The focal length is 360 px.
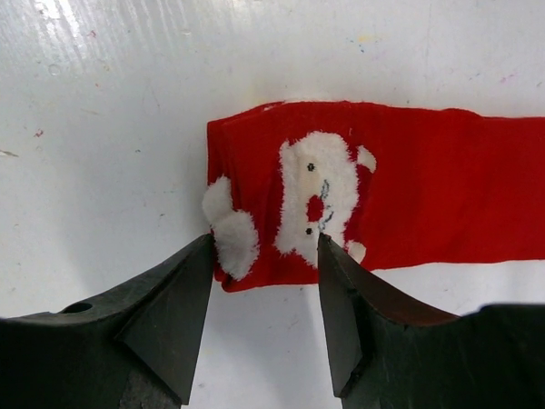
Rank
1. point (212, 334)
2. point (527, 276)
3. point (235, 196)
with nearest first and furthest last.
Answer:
1. point (235, 196)
2. point (212, 334)
3. point (527, 276)

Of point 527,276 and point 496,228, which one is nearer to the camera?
point 496,228

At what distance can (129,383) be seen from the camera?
6.9 cm

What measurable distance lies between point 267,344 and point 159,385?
0.118 meters

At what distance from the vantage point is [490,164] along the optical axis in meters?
0.166

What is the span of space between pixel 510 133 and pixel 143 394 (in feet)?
0.593

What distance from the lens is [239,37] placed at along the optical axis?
139 millimetres

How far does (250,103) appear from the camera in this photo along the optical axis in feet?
0.488

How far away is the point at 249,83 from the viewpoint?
0.479 ft

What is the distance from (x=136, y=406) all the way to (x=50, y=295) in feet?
0.367

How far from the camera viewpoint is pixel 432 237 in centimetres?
17.3

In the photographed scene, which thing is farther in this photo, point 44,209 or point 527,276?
point 527,276

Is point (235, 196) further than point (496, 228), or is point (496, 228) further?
point (496, 228)

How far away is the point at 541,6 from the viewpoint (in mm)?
157

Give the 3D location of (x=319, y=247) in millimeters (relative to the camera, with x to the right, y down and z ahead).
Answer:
(19, 17, 145)

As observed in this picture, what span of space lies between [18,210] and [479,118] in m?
0.202

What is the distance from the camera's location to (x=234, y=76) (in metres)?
0.144

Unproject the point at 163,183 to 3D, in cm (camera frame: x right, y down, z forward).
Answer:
(-4.7, -0.9, 15.4)

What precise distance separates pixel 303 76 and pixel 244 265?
3.28 inches

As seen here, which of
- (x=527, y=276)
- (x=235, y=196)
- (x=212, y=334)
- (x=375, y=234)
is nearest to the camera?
(x=235, y=196)

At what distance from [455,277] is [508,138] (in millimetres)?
83

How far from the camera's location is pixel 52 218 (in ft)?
0.494

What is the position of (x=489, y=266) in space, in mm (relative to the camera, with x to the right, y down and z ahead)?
(127, 36, 206)
